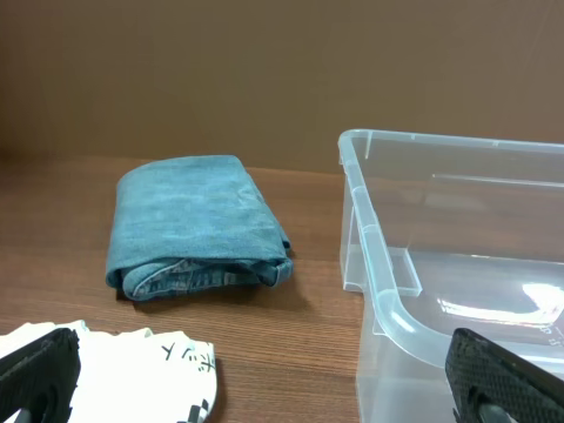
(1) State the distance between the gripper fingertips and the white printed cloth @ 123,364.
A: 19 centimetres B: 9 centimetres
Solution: A
